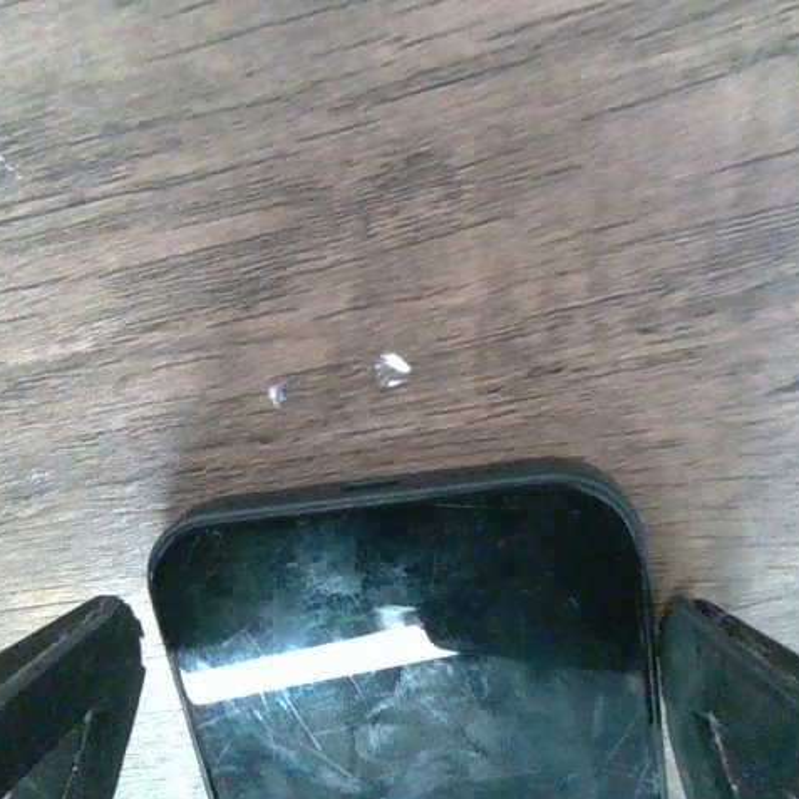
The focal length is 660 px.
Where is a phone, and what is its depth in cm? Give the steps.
Pixel: (417, 637)
Endpoints: (170, 655), (652, 628)
Size in pixels = sqrt((652 - 170)^2 + (655 - 628)^2) = 483 px
True size ≈ 6.9 cm
Distance from the camera = focal length * true size / size in pixels = 660 * 6.9 / 483 = 9.4 cm
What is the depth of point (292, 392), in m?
0.093
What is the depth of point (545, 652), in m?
0.090
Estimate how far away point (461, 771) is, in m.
0.097
